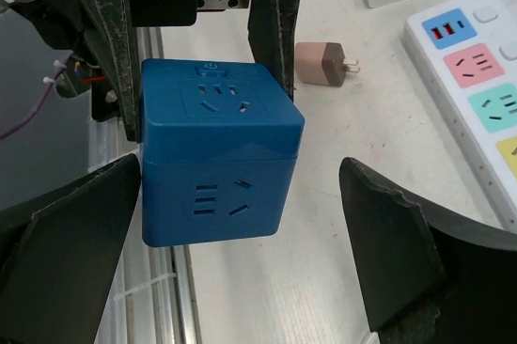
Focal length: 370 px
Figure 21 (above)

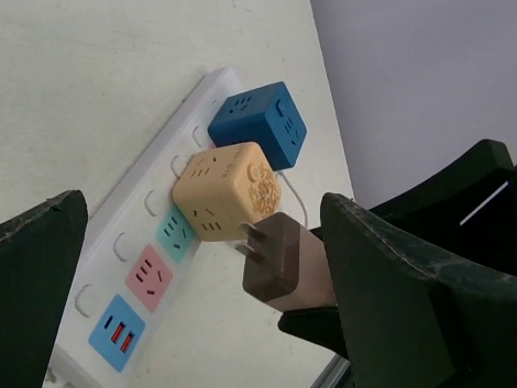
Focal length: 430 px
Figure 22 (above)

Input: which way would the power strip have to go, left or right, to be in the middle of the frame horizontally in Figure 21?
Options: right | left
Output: left
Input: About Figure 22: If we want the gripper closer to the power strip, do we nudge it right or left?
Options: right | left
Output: left
